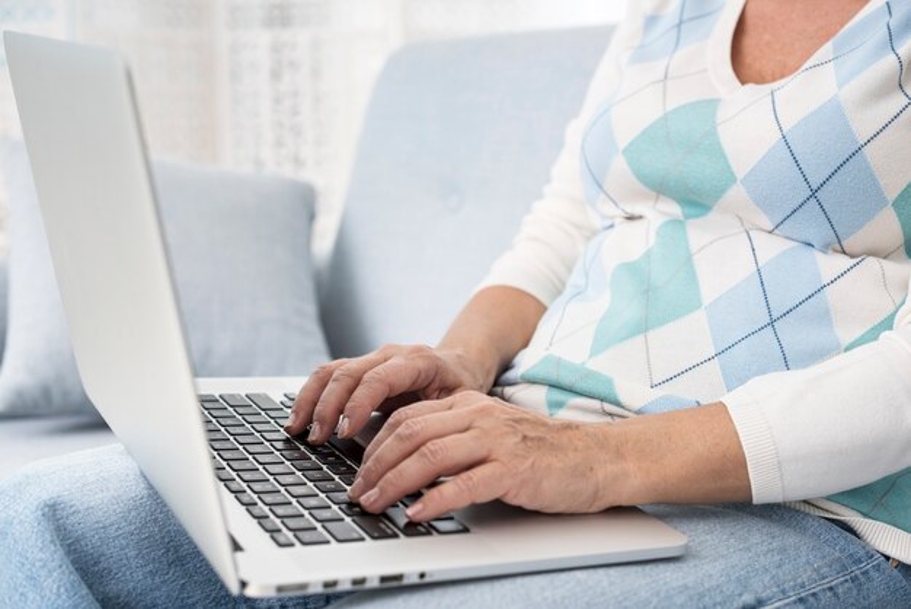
Query: What's the camera depth reading for the laptop keyboard at <299, 478>?
a: 107.9 cm
b: 76.1 cm
Result: a
